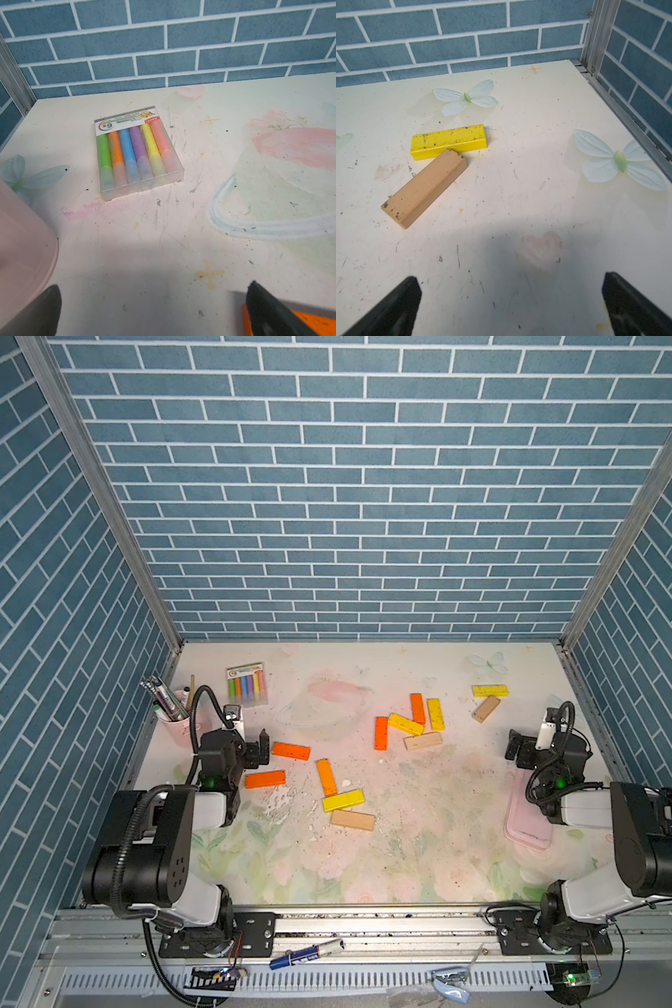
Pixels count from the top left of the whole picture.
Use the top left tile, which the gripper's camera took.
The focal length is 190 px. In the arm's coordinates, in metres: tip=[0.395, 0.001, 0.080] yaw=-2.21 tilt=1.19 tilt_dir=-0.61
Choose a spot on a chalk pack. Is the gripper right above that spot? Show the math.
Chalk pack: pixel (137, 154)
Going straight down, the gripper lands at: (160, 311)
Error right in the picture ≈ -0.026 m
Error up in the picture ≈ 0.162 m
Picture right, in the arm's axes = (cos(yaw), sin(yaw)) = (cos(-2.21), sin(-2.21)) = (-0.597, -0.803)
Picture up, in the arm's axes = (-sin(yaw), cos(yaw)) = (0.803, -0.597)
Move = error right × picture right + error up × picture up = -0.026 × (-0.597, -0.803) + 0.162 × (0.803, -0.597) = (0.146, -0.076) m
New position = tip + move = (0.395, 0.001) + (0.146, -0.076) = (0.541, -0.075) m
Distance to move = √(0.146² + (-0.076)²) = 0.165 m
Lined up (within 0.02 m)? 0.165 ≥ 0.02, so no
